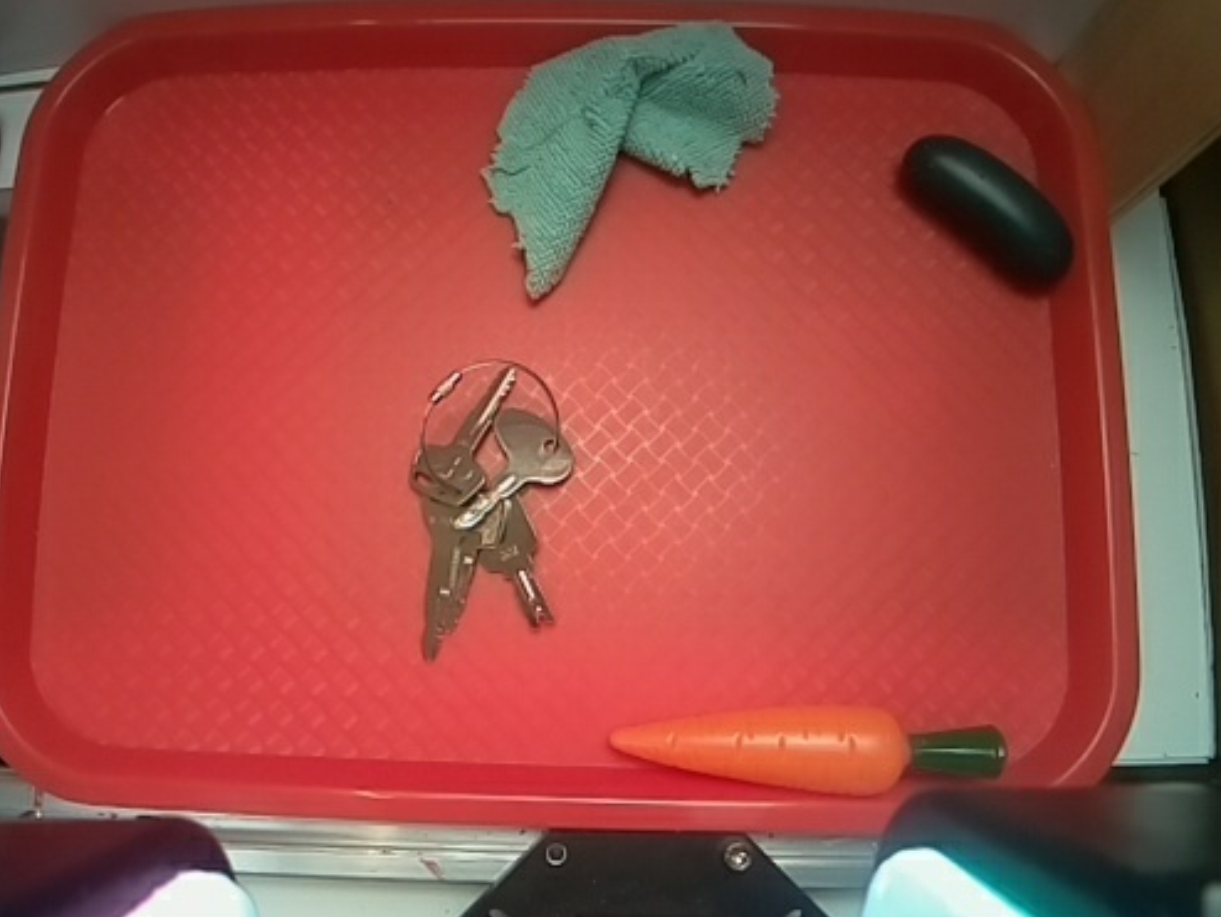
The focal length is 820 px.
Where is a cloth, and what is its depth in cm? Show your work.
Position in the image: (631, 124)
Edges: (494, 208), (754, 50)
Span in pixels = sqrt((754 - 494)^2 + (208 - 50)^2) = 304 px
Real span: about 11.2 cm
Distance from the camera = focal length * real span / span in pixels = 820 * 11.2 / 304 = 30.2 cm
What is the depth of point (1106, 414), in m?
0.28
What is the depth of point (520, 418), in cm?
29.3
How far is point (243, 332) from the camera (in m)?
0.30
